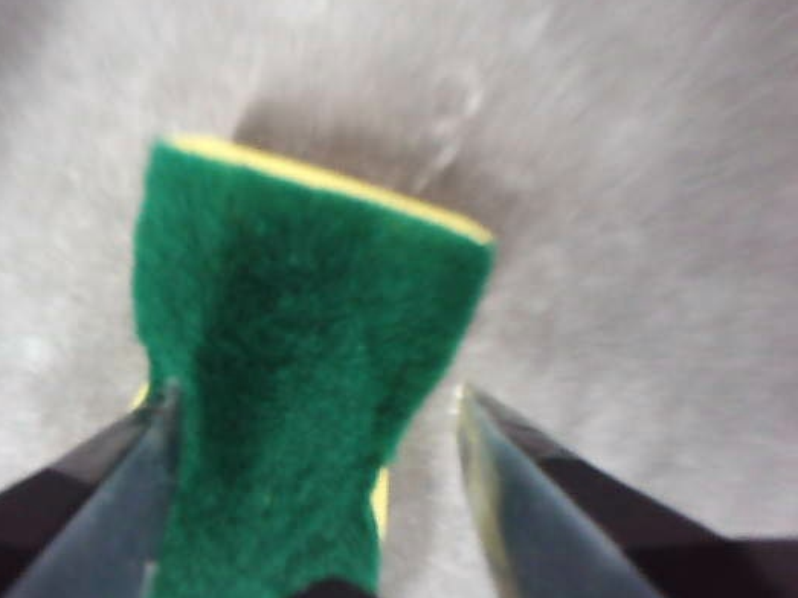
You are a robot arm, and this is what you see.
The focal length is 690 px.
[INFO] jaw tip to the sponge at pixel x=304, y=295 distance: 2.2 cm
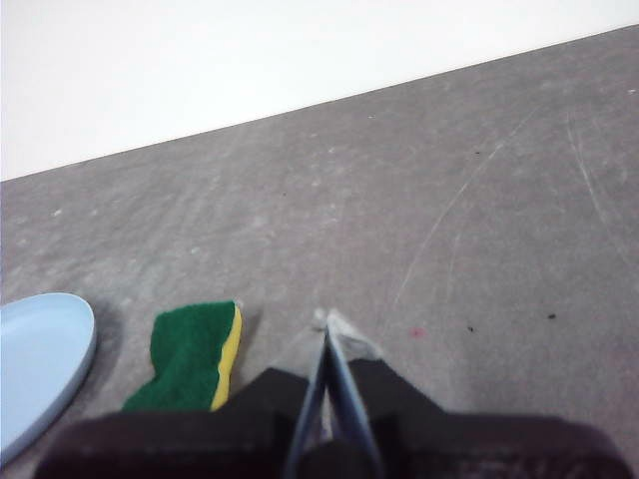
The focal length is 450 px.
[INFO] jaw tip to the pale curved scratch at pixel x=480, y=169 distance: 39.2 cm
